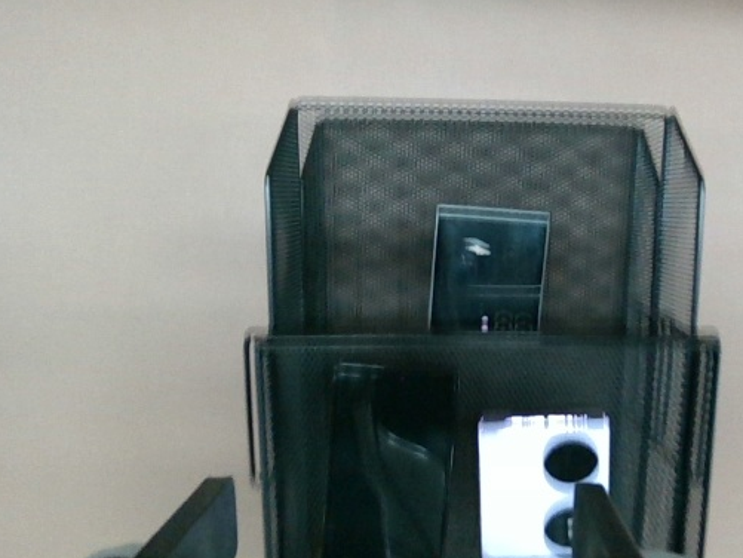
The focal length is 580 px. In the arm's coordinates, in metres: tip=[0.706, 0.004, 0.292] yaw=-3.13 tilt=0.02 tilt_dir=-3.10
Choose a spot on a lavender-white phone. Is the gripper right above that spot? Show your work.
Lavender-white phone: at (545, 490)
Spot straight below the gripper: (419, 356)
Error right in the picture ≈ 0.071 m
Error up in the picture ≈ -0.079 m
Picture right, in the arm's axes = (cos(yaw), sin(yaw)) = (cos(-3.13), sin(-3.13)) = (-1.000, -0.012)
Picture up, in the arm's axes = (-sin(yaw), cos(yaw)) = (0.012, -1.000)
Move = error right × picture right + error up × picture up = 0.071 × (-1.000, -0.012) + (-0.079) × (0.012, -1.000) = (-0.072, 0.078) m
New position = tip + move = (0.706, 0.004) + (-0.072, 0.078) = (0.634, 0.082) m
Distance to move = √((-0.072)² + 0.078²) = 0.106 m
Lined up (within 0.02 m)? 0.106 ≥ 0.02, so no
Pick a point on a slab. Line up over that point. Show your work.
Slab: at (383, 505)
Spot straight below the gripper: (419, 356)
Error right in the picture ≈ -0.024 m
Error up in the picture ≈ -0.096 m
Picture right, in the arm's axes = (cos(yaw), sin(yaw)) = (cos(-3.13), sin(-3.13)) = (-1.000, -0.012)
Picture up, in the arm's axes = (-sin(yaw), cos(yaw)) = (0.012, -1.000)
Move = error right × picture right + error up × picture up = -0.024 × (-1.000, -0.012) + (-0.096) × (0.012, -1.000) = (0.023, 0.096) m
New position = tip + move = (0.706, 0.004) + (0.023, 0.096) = (0.729, 0.100) m
Distance to move = √(0.023² + 0.096²) = 0.099 m
Lined up to begin with (within 0.02 m)? 0.099 ≥ 0.02, so no
